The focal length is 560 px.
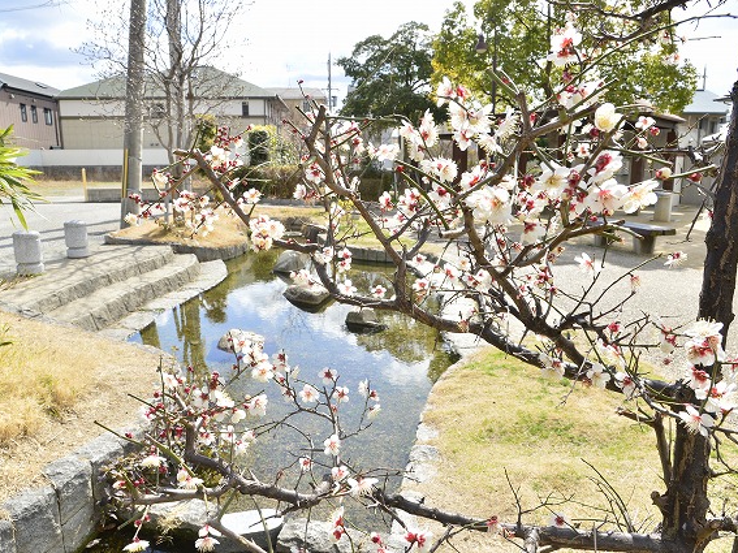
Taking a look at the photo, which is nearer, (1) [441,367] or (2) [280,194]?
(1) [441,367]

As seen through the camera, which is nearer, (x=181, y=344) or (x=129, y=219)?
(x=129, y=219)

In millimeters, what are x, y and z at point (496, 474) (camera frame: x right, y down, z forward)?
(806, 1250, 3540)

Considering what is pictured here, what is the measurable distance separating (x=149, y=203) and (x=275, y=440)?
2.49 meters

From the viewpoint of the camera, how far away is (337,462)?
2.44 m

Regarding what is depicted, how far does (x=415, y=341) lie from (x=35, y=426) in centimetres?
445

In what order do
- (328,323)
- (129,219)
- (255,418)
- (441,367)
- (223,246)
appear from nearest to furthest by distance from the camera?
(129,219) → (255,418) → (441,367) → (328,323) → (223,246)

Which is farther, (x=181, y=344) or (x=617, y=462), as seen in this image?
(x=181, y=344)

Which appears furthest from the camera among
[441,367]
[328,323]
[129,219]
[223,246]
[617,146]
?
[223,246]

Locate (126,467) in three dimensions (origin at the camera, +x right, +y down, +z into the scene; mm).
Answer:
(-1398, 1105, 3238)

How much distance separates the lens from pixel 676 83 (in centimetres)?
1502

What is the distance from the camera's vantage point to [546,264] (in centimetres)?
214

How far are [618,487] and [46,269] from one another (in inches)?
305

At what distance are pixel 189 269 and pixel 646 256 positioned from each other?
27.7 feet

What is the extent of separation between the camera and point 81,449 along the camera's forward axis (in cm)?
344

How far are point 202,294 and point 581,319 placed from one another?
25.7 feet

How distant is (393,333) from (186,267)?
4.18 m

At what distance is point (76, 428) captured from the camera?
3.71 metres

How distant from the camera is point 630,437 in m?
3.91

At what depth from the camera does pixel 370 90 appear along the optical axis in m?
23.6

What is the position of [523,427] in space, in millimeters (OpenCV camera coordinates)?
(1149, 1120, 4155)

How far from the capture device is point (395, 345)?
6929 millimetres

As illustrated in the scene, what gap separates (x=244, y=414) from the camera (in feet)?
9.40
